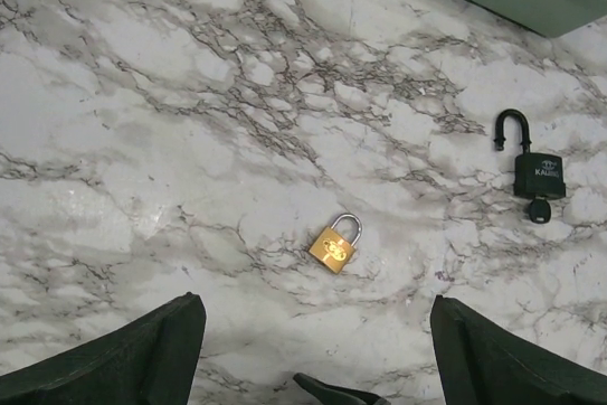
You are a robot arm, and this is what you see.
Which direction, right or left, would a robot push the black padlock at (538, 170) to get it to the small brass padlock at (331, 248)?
left

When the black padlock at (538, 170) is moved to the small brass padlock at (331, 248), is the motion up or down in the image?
down

